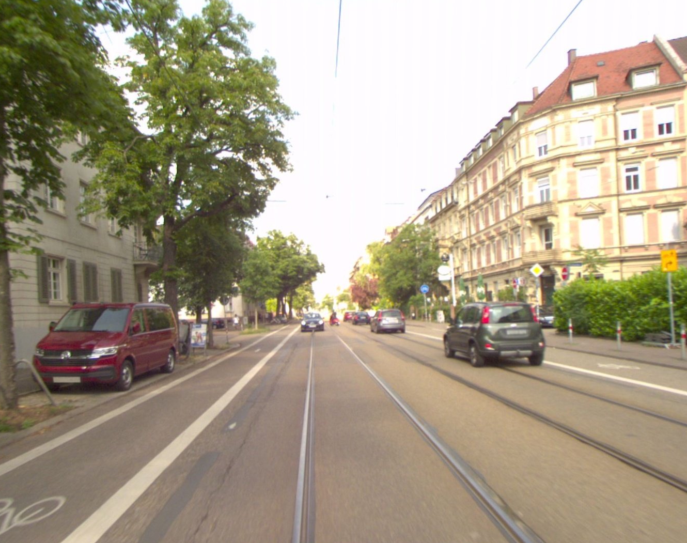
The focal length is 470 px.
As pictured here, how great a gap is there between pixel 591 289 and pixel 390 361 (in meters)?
10.4

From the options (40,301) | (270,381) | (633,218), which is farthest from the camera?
(633,218)

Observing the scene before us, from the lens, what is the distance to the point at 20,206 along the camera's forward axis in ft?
25.5

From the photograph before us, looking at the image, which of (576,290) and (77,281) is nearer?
(77,281)

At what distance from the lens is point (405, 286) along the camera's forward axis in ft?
174

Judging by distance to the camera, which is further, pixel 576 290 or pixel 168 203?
pixel 576 290

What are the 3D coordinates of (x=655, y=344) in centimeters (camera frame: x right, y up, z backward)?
(937, -229, -1483)

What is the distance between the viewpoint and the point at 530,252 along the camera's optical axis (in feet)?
124

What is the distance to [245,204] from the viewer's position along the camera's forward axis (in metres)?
16.4

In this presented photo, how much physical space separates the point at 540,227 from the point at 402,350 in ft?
78.6

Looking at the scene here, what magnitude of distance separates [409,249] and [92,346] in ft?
153

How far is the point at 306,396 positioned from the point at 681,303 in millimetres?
11951

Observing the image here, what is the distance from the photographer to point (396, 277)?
182 feet

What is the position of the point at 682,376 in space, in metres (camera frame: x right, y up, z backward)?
(7.54, -2.40, -10.94)

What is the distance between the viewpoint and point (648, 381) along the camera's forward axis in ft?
33.3

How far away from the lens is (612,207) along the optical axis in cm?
3490

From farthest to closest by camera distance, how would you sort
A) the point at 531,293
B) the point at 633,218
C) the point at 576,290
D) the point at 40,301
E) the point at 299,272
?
the point at 299,272 → the point at 531,293 → the point at 633,218 → the point at 576,290 → the point at 40,301

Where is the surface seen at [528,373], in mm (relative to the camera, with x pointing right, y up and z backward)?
(4244, -2417, -11106)

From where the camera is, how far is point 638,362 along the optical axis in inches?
502

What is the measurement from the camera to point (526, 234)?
3821 centimetres

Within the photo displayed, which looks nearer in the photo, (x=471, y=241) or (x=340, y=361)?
(x=340, y=361)

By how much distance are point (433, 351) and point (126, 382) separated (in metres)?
10.8

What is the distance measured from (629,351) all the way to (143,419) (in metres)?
14.4
